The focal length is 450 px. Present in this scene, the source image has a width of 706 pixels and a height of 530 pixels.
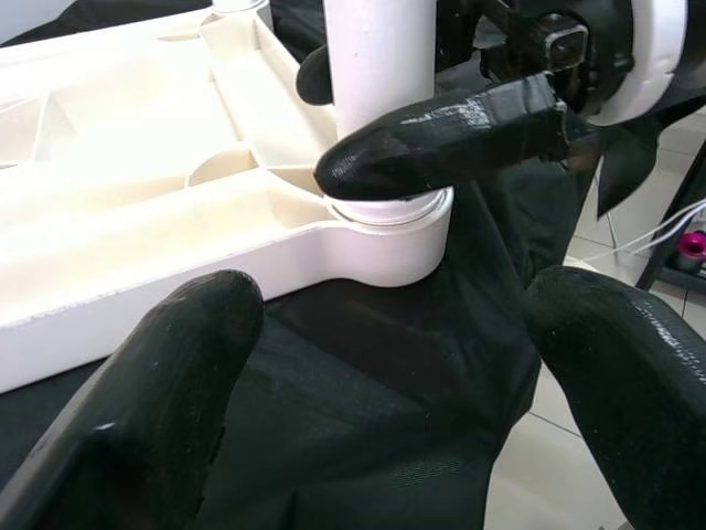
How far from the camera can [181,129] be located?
0.931ft

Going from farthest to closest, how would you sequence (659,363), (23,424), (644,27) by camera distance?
(23,424)
(644,27)
(659,363)

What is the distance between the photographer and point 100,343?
16.8 cm

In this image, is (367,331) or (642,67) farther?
(367,331)

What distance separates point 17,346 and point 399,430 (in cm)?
13.6

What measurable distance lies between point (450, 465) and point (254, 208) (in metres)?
0.132

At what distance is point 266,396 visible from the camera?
0.524 ft

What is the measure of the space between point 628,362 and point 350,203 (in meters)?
0.119

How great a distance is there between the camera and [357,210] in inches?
6.74

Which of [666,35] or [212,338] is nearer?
[212,338]

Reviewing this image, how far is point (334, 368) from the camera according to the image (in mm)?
168

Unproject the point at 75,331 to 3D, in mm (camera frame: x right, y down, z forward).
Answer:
(-102, 23, 160)

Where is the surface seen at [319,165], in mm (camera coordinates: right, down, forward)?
(-13, -33, 147)

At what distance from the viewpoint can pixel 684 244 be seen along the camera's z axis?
88.8 centimetres

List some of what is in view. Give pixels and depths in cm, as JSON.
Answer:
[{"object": "corner socket", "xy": [386, 237], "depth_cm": 17.3}]

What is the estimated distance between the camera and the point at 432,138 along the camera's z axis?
0.399ft

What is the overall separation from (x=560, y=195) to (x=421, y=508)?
0.593 ft

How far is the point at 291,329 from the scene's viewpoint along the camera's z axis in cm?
18.1
